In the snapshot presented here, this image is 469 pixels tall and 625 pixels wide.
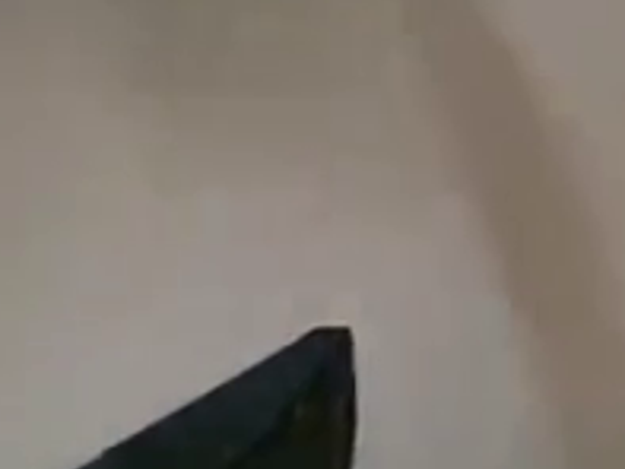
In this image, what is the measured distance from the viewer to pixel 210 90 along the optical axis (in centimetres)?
15.2

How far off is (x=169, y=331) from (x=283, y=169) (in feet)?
0.089

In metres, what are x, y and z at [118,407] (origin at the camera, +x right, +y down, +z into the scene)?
(-0.022, 0.020, 0.130)

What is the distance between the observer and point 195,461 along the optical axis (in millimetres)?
78

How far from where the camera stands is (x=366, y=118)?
0.150 metres

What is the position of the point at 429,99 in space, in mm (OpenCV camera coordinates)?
(18, -20, 152)

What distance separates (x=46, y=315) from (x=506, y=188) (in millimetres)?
62

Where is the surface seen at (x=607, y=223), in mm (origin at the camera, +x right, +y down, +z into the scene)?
(42, -2, 142)

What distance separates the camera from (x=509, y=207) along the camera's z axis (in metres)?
0.144

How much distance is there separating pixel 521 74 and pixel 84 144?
6.3 centimetres

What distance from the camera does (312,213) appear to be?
143 millimetres

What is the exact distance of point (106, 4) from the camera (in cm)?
15.9

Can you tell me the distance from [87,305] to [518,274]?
55mm

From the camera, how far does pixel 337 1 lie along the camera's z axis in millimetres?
161

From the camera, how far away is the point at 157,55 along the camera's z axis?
0.155 metres

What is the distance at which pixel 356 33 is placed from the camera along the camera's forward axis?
0.518 feet
